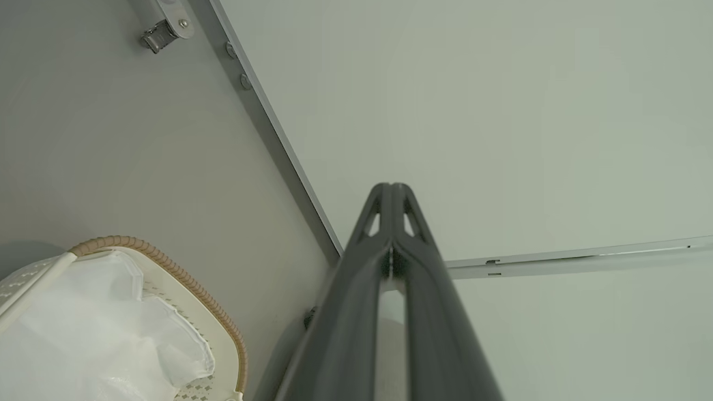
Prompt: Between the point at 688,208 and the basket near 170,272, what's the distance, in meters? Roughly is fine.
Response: 0.96 m

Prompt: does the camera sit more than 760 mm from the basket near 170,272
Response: nope

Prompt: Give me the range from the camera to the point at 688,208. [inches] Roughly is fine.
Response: 25 in

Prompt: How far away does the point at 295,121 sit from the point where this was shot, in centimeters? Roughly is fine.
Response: 73 cm

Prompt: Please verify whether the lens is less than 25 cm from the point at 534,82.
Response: nope

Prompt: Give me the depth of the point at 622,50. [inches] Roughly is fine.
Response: 19 in

